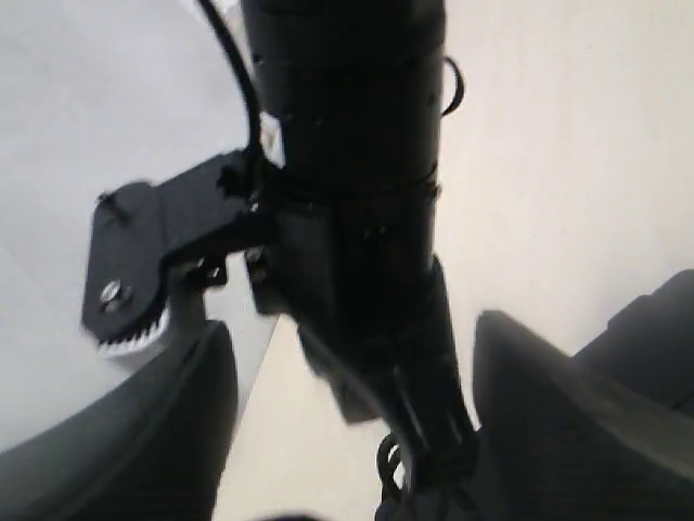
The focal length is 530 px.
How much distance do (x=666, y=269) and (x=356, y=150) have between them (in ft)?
1.08

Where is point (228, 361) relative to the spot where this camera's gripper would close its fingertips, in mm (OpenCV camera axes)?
(-27, -5, -3)

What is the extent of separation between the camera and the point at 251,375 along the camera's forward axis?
2.250ft

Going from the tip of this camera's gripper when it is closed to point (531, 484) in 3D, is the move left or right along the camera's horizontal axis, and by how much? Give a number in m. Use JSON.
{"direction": "right", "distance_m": 0.029}

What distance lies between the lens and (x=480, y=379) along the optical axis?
0.366 ft

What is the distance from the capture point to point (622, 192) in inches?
17.46

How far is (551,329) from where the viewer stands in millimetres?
422

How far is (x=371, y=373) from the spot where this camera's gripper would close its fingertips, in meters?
0.07

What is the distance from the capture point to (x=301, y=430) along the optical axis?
1.872ft

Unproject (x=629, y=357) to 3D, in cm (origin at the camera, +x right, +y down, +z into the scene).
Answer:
(16.7, 7.1, 31.6)

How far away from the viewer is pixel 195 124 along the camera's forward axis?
28.41 inches

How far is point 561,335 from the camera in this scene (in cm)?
41.3

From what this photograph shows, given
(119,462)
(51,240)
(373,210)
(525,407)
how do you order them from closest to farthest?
(119,462) → (525,407) → (373,210) → (51,240)

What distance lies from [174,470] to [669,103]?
1.649 ft

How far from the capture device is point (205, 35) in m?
0.77

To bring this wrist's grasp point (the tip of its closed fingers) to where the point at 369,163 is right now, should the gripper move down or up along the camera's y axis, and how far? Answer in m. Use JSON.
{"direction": "up", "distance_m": 0.052}

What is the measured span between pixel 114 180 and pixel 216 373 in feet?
1.89

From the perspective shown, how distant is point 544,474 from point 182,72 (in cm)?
73.8

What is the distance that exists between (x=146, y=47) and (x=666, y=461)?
2.466 ft

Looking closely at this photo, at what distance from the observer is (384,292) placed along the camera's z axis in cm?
17.5

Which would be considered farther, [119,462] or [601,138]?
[601,138]

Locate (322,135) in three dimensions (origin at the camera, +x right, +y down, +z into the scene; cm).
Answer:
(-0.6, -2.8, 14.6)

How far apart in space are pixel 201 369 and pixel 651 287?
375mm

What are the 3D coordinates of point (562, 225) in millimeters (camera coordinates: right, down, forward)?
(191, -10, 471)

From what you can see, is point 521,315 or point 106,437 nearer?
point 106,437

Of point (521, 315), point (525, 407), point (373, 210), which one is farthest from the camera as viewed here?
point (521, 315)

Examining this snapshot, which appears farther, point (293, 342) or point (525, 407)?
point (293, 342)
